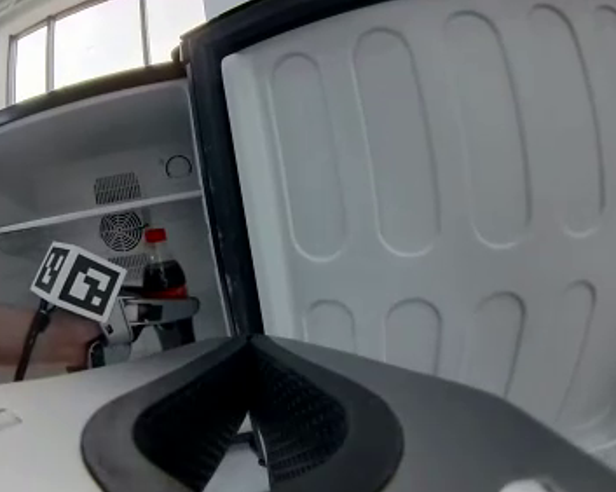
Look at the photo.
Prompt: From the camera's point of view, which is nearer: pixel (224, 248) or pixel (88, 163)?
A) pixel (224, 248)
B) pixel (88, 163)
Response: A) pixel (224, 248)

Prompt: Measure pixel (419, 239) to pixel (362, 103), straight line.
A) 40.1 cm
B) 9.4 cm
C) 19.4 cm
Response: B) 9.4 cm

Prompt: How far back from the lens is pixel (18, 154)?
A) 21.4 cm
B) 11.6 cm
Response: A) 21.4 cm

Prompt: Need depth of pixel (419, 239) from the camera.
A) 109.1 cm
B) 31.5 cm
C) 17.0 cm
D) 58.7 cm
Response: C) 17.0 cm

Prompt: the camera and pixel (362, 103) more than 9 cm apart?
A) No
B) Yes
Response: B) Yes

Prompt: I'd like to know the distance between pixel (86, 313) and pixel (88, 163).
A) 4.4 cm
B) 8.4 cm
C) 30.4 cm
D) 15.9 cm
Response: C) 30.4 cm

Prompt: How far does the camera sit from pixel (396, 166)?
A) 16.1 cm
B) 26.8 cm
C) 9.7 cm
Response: A) 16.1 cm

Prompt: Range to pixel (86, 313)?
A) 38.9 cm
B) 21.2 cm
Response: B) 21.2 cm

